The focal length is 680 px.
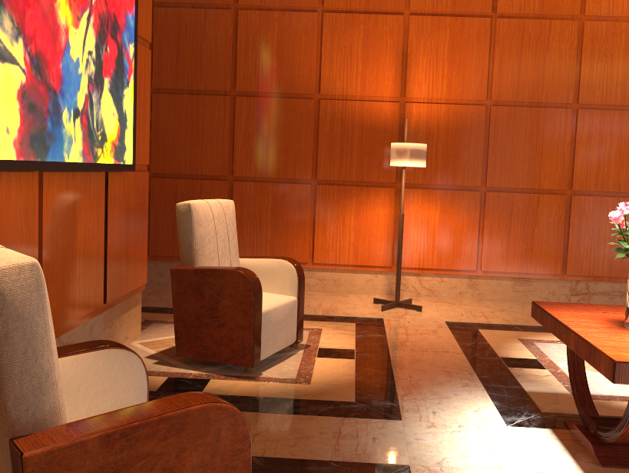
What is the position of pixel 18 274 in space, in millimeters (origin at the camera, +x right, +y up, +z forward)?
(-636, -81, 1476)

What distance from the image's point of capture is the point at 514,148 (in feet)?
20.8

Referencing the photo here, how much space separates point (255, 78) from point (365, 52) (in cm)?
106

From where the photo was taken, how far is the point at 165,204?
259 inches

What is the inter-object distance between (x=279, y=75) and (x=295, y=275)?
265 cm

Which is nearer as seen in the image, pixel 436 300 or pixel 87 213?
pixel 87 213

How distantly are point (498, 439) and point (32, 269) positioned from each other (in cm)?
230

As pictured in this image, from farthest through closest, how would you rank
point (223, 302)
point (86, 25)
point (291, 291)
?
1. point (291, 291)
2. point (223, 302)
3. point (86, 25)

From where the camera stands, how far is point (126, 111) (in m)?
3.89

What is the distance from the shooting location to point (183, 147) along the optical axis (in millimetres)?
6517

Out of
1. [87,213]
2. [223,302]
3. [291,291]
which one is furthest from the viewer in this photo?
[291,291]

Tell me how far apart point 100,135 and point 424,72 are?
365 cm

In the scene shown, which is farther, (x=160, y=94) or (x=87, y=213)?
(x=160, y=94)

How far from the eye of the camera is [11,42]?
2.59 metres

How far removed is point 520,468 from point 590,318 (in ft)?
2.78

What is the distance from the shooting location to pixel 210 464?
5.57 feet

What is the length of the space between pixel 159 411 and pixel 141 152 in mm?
3039

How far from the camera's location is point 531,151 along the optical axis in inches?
249

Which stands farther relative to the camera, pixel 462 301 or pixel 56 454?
pixel 462 301

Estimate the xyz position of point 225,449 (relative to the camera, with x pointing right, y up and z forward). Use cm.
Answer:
(-22, -53, 172)

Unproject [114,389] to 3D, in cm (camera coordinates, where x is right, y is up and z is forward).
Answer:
(-63, -49, 218)

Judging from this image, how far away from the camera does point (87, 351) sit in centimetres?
213

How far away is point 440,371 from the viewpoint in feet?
13.5
